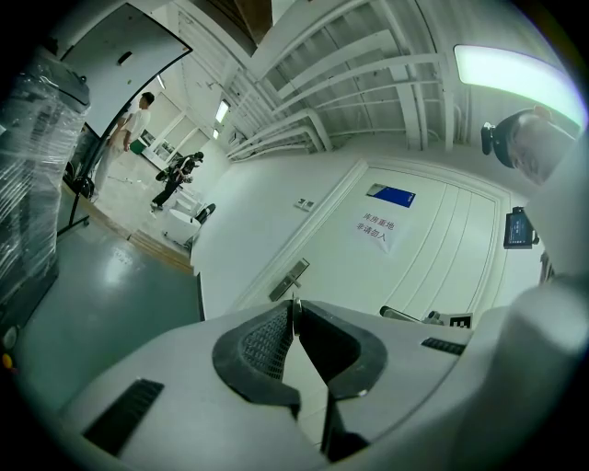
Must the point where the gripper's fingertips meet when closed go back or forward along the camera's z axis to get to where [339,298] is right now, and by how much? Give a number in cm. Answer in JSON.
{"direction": "forward", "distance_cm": 50.8}

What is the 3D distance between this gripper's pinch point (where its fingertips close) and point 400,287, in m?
0.614

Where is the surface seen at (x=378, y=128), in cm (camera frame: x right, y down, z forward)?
(79.9, -99.7, 99.8)

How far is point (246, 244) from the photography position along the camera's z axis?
132.2cm

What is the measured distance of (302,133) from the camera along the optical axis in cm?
149.6

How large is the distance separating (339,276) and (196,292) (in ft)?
5.406

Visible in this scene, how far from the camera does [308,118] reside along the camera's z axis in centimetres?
124.6

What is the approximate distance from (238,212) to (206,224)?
127.4cm

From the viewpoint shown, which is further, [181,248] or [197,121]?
[197,121]

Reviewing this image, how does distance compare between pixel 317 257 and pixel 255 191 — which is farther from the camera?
pixel 255 191

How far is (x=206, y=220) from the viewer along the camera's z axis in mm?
2843

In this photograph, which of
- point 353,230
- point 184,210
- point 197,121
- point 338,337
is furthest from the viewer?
point 197,121

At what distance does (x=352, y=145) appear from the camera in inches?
48.91

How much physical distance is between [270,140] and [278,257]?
6.826 ft

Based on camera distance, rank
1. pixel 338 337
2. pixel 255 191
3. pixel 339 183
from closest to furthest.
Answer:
pixel 338 337 < pixel 339 183 < pixel 255 191

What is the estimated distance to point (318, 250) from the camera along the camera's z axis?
836mm

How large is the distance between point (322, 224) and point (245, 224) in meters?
0.983

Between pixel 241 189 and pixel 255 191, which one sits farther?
pixel 241 189

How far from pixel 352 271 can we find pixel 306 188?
882 millimetres

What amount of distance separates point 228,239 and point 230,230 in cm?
16.5

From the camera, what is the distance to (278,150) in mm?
2549

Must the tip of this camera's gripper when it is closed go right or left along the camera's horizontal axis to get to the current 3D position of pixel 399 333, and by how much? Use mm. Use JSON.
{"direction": "right", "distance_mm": 45}

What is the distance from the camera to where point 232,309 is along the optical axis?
946 mm

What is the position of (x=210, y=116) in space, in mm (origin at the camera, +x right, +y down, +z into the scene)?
(-2261, -3193, 2741)

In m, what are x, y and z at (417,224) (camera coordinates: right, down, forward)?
(0.625, -0.046, 0.566)

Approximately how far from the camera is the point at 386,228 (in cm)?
65.9

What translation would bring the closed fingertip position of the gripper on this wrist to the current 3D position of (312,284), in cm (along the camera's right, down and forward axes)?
(9.5, 22.9, 62.9)
